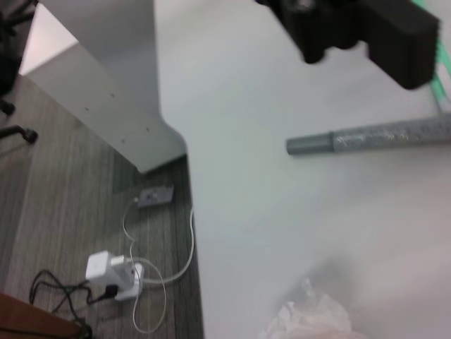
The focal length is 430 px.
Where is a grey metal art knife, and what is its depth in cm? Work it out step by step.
Position in the image: (373, 136)
Edge pixels: (368, 125), (370, 150)
Span in the image = √((370 − 368)² + (150 − 125)²) = 25 px
Physical span ≈ 1.6 cm
Distance from the camera = focal length × physical span / span in the image = 430 × 1.6 / 25 = 27.5 cm
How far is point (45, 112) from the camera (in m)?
2.325
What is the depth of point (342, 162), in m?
0.278
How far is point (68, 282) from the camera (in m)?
1.549
